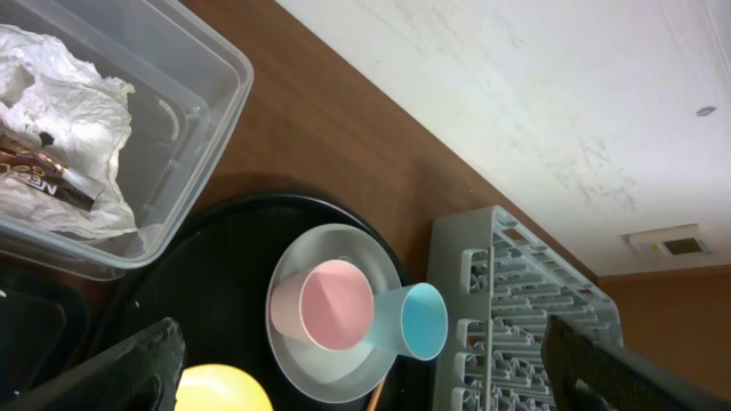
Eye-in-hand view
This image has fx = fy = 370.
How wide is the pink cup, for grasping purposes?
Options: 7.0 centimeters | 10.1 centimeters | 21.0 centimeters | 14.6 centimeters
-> 7.0 centimeters
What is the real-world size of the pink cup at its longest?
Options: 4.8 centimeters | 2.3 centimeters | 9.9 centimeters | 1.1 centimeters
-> 9.9 centimeters
